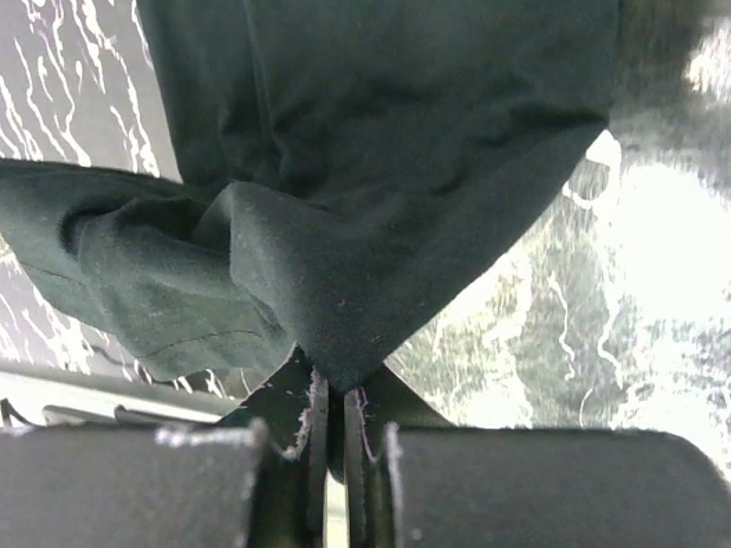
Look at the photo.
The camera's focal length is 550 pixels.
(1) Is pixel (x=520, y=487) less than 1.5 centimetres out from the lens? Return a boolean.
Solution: false
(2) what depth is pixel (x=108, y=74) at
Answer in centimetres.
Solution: 33.0 centimetres
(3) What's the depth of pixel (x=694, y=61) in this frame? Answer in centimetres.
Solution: 20.1 centimetres
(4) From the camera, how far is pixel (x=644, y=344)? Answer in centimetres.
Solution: 25.9 centimetres
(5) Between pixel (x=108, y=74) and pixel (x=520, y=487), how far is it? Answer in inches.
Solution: 14.6 inches
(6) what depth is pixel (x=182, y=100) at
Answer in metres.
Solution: 0.296 metres
